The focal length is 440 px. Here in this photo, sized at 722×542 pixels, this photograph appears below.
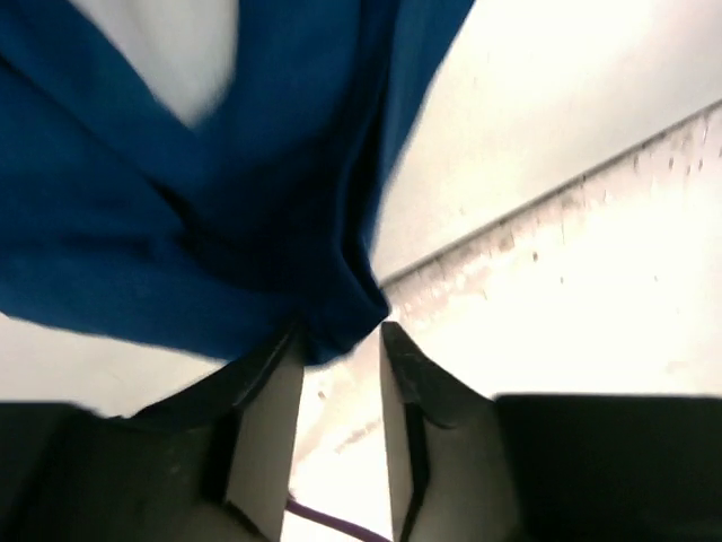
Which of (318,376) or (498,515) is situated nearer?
(498,515)

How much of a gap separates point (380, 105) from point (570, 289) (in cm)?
20.2

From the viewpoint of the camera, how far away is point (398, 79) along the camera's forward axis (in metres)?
0.176

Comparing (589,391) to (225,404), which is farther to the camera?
(589,391)

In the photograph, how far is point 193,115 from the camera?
16.5 cm

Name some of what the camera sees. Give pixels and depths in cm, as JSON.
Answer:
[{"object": "dark navy blue cloth t-shirt", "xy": [169, 226], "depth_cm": 17.2}]

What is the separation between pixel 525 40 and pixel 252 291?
0.170 m

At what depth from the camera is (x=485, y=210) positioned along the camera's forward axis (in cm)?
24.3

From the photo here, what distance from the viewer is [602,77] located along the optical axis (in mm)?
230

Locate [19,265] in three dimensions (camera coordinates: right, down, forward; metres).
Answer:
(-0.118, -0.004, 0.153)

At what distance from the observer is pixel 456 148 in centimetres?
21.7

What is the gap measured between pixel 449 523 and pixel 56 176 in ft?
0.535

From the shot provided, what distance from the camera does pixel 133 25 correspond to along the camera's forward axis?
0.147 metres

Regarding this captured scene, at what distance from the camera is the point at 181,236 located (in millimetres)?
177

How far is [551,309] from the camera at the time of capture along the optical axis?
306 mm

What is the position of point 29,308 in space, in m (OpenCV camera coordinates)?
(-0.120, 0.011, 0.160)

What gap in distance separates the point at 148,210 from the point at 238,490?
11.6 cm
